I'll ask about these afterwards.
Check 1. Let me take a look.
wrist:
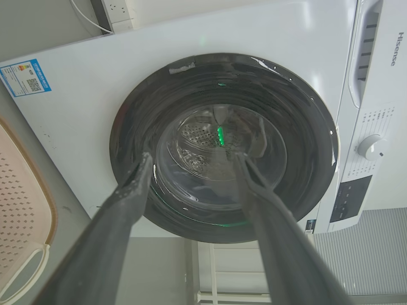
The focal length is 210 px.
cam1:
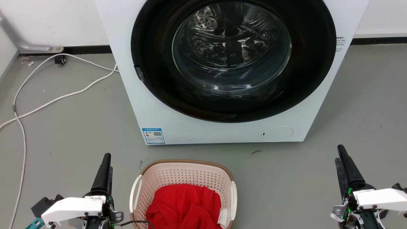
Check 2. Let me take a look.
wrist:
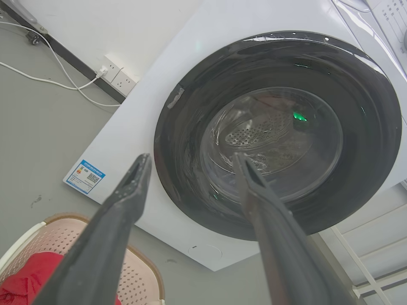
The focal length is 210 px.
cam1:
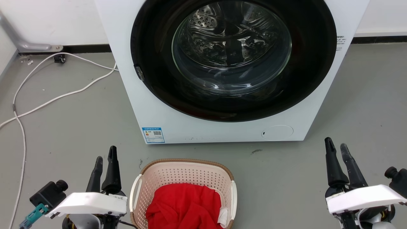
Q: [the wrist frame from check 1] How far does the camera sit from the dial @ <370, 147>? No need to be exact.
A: 18 in.
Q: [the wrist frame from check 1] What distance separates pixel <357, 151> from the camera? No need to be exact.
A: 19 in.
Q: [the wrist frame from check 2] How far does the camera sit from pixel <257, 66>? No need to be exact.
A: 14 in.
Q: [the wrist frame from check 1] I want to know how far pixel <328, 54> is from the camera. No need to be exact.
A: 14 in.
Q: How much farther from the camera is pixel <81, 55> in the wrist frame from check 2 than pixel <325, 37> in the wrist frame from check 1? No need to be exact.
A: 26 in.
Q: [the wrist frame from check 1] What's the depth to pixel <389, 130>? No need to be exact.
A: 18 in.
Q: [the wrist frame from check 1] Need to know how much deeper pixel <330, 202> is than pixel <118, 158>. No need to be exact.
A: 4 in.
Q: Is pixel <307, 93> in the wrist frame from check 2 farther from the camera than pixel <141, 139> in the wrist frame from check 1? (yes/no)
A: No.
